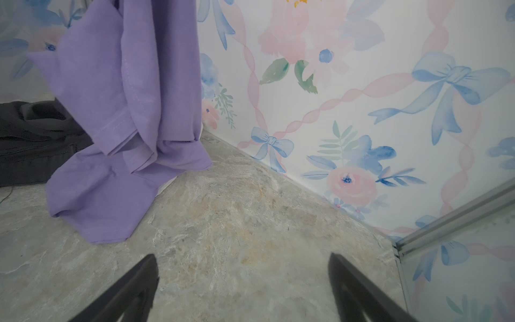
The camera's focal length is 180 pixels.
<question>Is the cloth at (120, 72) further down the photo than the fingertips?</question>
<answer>no</answer>
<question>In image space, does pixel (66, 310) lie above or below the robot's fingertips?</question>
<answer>below</answer>
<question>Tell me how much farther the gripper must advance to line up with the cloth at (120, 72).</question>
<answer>146 mm</answer>
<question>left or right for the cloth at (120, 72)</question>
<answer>left</answer>
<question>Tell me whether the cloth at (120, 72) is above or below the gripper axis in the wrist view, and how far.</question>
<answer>up by 81 mm</answer>
